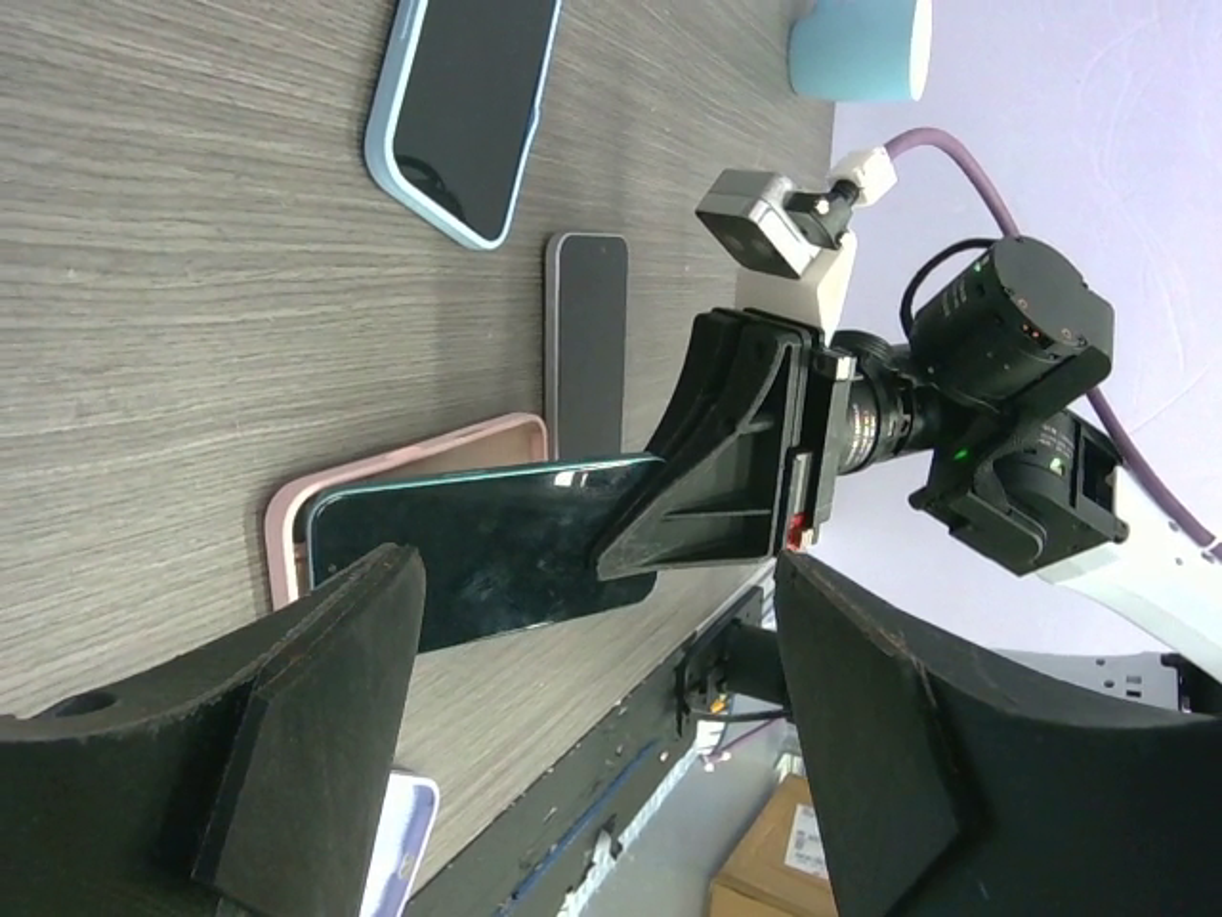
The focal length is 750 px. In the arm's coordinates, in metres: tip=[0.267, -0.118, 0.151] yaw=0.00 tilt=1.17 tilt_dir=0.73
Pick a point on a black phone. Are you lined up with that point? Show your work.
Black phone: pixel (503, 535)
Going straight down, the gripper lands at: (175, 475)
Error right in the image ≈ 0.093 m
Error up in the image ≈ -0.037 m
Image right, in the arm's axes = (cos(yaw), sin(yaw)) = (cos(0.00), sin(0.00)) = (1.000, 0.000)
Image up, in the arm's axes = (-sin(yaw), cos(yaw)) = (0.000, 1.000)
Move = error right × image right + error up × image up = 0.093 × (1.000, 0.000) + (-0.037) × (0.000, 1.000) = (0.093, -0.037) m
Target = tip + move = (0.267, -0.118) + (0.093, -0.037) = (0.360, -0.155) m
Length of the move = √(0.093² + (-0.037)²) = 0.100 m
Lined up (within 0.02 m)? 0.100 ≥ 0.02, so no
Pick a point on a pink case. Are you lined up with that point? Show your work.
Pink case: pixel (506, 440)
Going straight down, the gripper lands at: (175, 475)
Error right in the image ≈ 0.153 m
Error up in the image ≈ -0.014 m, after correcting for the viewing angle (in raw pixels, the point is above the landing spot)
Image right, in the arm's axes = (cos(yaw), sin(yaw)) = (cos(0.00), sin(0.00)) = (1.000, 0.000)
Image up, in the arm's axes = (-sin(yaw), cos(yaw)) = (0.000, 1.000)
Move = error right × image right + error up × image up = 0.153 × (1.000, 0.000) + (-0.014) × (0.000, 1.000) = (0.153, -0.014) m
Target = tip + move = (0.267, -0.118) + (0.153, -0.014) = (0.420, -0.132) m
Length of the move = √(0.153² + (-0.014)²) = 0.154 m
Lined up (within 0.02 m)? 0.154 ≥ 0.02, so no
